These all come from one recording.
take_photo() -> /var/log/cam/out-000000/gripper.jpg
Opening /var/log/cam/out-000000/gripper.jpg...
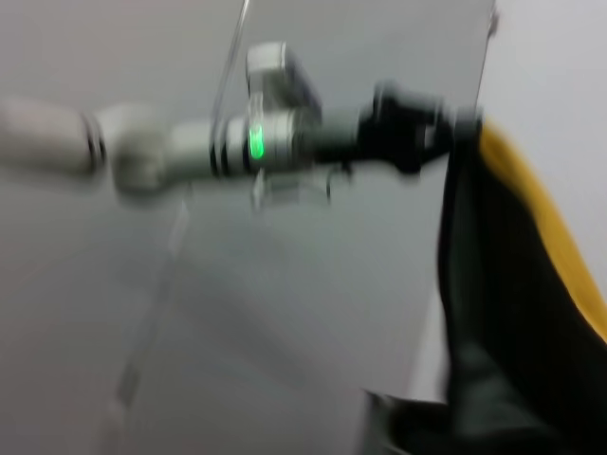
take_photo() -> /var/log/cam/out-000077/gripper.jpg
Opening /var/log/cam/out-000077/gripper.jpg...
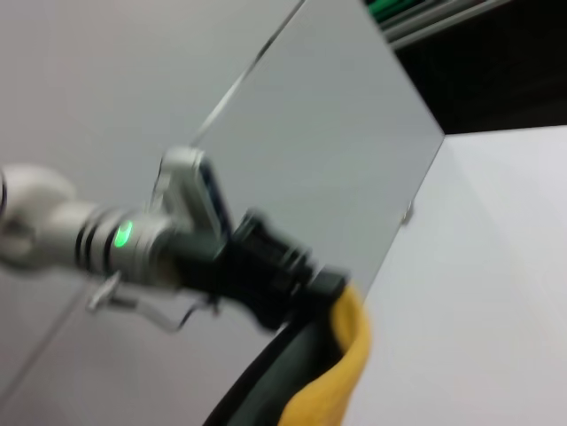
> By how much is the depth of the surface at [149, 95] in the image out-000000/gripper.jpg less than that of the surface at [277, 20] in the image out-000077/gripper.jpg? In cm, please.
10.7 centimetres.
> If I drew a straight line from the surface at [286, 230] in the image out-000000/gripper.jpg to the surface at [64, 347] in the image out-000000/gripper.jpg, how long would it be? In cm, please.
28.2 centimetres.
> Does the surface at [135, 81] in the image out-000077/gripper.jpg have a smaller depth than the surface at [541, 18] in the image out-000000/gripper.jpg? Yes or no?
Yes.
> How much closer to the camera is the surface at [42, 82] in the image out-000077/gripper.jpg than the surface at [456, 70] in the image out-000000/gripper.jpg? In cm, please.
31.0 centimetres.
